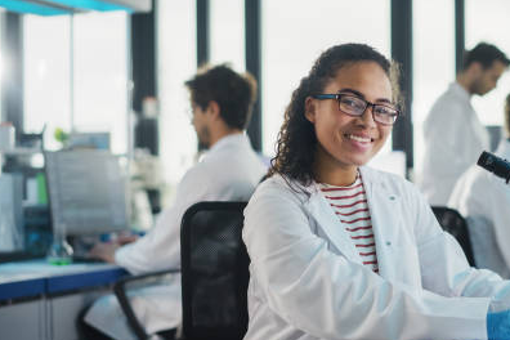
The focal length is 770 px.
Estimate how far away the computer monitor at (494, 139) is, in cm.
491.8
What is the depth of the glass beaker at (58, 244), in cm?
311.7
